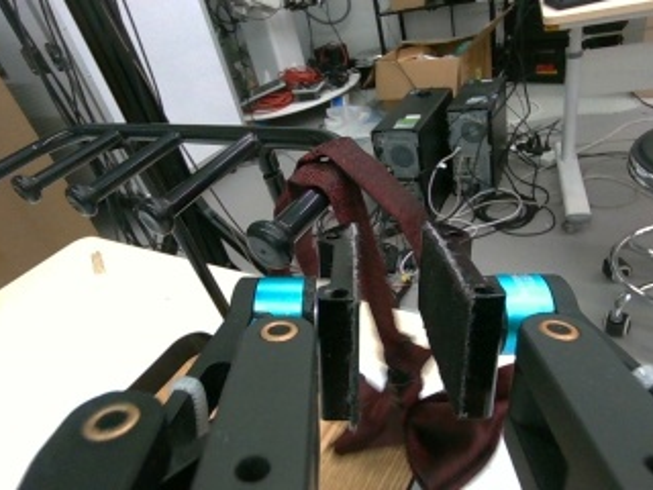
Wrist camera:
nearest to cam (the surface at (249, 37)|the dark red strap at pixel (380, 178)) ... The dark red strap at pixel (380, 178).
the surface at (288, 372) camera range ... 6 cm.
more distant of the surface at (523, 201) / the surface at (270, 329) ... The surface at (523, 201).
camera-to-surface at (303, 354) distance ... 6 cm.
